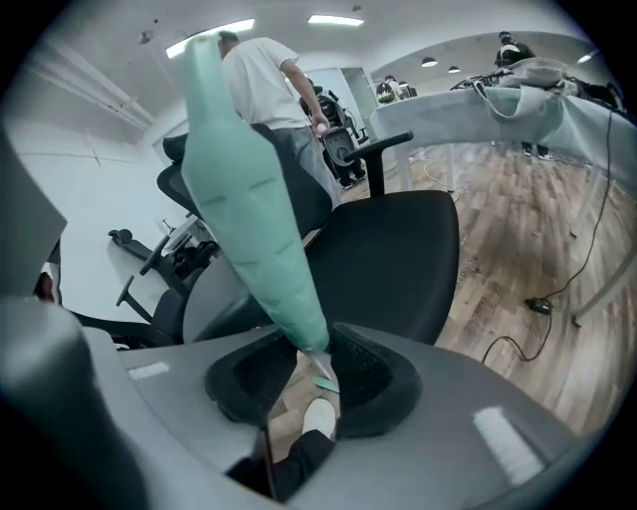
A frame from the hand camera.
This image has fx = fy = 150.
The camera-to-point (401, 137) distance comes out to 32.7 centimeters.
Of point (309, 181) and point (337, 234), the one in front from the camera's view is point (337, 234).
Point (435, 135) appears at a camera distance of 40.0 centimeters.
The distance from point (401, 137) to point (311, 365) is 94.2 centimeters.
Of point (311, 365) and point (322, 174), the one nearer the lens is point (311, 365).
